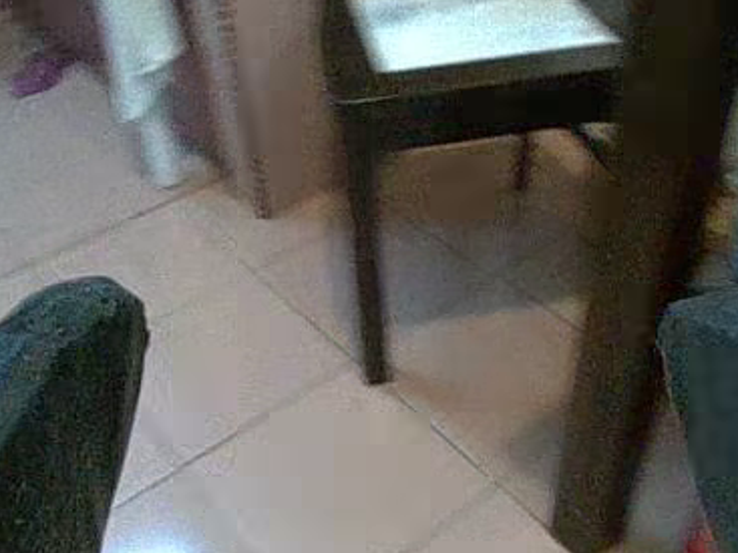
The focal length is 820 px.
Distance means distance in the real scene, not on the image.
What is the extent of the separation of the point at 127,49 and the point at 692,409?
51.01 inches

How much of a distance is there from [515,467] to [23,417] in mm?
935

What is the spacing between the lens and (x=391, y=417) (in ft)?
3.350

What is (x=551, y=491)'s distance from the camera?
36.49 inches

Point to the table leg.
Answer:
(648, 216)

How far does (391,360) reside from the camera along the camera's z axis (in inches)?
43.09

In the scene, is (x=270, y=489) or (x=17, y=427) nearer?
(x=17, y=427)

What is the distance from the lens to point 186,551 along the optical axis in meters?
0.903

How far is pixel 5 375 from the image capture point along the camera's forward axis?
71 millimetres

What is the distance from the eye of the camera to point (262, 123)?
1258mm

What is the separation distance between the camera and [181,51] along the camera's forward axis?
1.302 m

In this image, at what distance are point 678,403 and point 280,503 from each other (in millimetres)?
888

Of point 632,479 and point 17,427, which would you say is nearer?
point 17,427

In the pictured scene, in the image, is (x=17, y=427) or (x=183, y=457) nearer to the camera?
(x=17, y=427)

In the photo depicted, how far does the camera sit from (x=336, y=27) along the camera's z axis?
3.133ft

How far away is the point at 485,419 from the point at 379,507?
180 mm

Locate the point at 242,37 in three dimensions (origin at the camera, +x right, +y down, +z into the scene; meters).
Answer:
(-0.180, -0.337, 1.168)

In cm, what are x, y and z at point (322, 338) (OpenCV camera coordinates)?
(-6.5, 8.8, 113.1)
